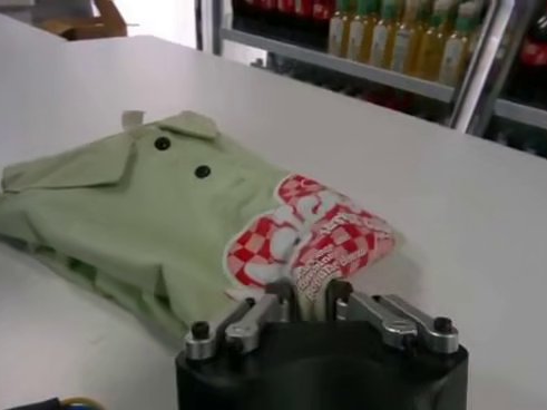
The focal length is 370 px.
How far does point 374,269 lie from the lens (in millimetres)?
292

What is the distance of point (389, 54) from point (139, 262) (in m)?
1.040

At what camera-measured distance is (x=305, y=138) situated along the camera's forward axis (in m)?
0.479

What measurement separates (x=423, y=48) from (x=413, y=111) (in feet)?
0.848

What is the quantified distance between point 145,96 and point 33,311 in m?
0.401

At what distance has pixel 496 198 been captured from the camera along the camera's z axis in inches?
15.12

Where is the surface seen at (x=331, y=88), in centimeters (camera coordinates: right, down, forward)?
(21.8, -43.4, 137.2)

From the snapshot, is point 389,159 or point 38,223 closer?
point 38,223

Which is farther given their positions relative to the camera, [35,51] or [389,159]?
[35,51]

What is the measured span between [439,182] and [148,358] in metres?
0.342

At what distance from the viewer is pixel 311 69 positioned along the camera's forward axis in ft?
4.720

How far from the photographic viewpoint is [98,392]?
201 mm

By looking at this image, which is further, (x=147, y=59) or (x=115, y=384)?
(x=147, y=59)

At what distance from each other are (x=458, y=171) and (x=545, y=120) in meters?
0.645

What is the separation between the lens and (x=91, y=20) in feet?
8.886

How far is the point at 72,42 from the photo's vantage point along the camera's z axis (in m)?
0.783

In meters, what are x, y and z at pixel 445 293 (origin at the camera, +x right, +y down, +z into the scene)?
(0.131, 0.068, 0.272)

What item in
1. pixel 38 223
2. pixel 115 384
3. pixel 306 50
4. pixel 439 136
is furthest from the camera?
pixel 306 50

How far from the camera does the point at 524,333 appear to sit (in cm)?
24.5

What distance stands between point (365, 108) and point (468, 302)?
0.381 m

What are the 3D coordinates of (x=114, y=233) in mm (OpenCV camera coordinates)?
(-107, 19, 256)

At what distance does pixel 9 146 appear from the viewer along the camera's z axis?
421mm

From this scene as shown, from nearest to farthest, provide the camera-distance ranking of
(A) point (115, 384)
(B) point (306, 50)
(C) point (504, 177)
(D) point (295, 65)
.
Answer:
1. (A) point (115, 384)
2. (C) point (504, 177)
3. (B) point (306, 50)
4. (D) point (295, 65)
